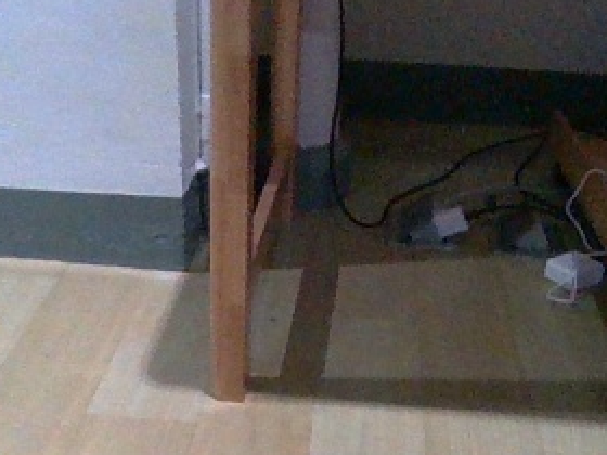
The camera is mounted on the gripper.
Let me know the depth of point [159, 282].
117.6 cm
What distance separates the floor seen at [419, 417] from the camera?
93.6 cm
